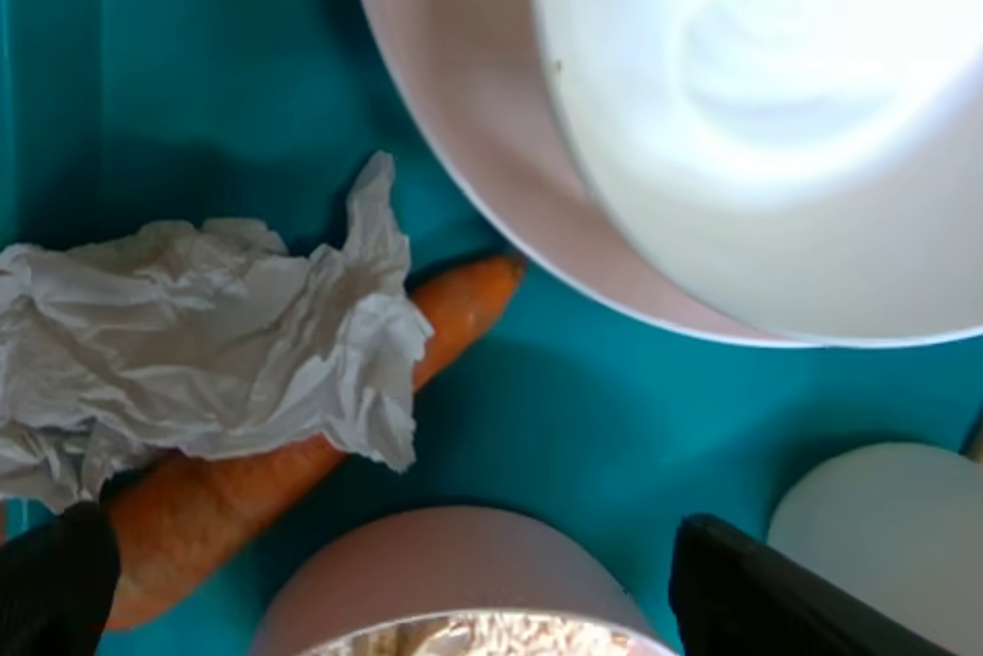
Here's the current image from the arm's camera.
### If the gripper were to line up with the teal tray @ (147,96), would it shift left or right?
left

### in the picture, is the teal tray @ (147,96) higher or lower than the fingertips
higher

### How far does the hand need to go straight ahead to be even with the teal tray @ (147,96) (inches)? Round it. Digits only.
3

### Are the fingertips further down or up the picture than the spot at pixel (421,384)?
down

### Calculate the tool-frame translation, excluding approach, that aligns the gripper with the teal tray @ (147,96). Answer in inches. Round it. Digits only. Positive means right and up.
[-2, 2]

